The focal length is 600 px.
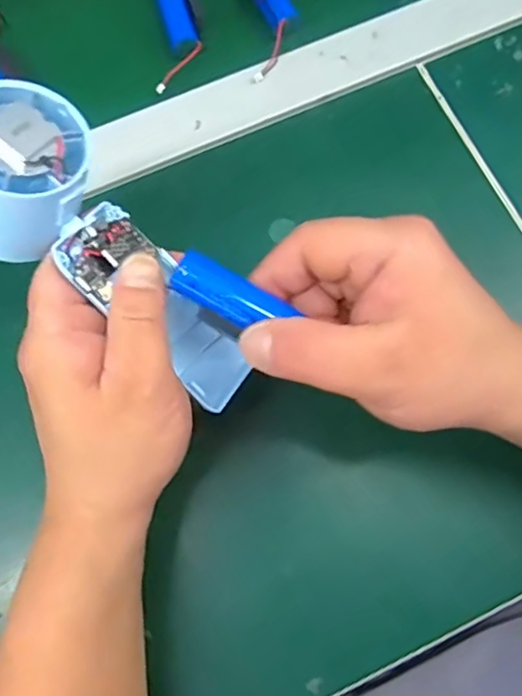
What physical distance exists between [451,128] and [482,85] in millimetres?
38

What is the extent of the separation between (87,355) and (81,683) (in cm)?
12.2

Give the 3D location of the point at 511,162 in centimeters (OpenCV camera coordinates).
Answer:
(15.2, -11.4, 36.5)

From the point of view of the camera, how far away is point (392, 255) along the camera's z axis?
0.215 metres

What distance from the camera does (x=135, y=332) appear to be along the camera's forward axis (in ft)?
0.740

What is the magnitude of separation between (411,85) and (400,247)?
0.210 meters

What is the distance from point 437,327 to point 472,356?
16 mm

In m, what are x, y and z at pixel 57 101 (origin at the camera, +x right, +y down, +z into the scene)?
(-0.082, -0.099, 0.233)

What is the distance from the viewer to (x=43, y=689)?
0.229 m

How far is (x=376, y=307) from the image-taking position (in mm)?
219

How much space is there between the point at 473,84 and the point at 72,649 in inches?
14.80

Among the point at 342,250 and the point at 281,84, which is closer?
the point at 342,250

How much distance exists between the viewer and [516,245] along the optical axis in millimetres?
354

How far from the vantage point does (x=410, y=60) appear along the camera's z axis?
37.5 centimetres

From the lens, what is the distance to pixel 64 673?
0.229 meters

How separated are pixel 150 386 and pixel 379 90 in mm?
258

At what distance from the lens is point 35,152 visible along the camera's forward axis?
220mm

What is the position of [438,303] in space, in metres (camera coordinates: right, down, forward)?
(0.062, -0.016, 0.213)

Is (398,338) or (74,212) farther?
(74,212)

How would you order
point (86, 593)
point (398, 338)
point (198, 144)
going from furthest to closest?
1. point (198, 144)
2. point (86, 593)
3. point (398, 338)

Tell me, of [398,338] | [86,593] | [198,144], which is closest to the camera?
[398,338]

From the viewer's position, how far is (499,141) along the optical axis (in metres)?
0.367

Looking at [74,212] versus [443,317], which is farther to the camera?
[74,212]
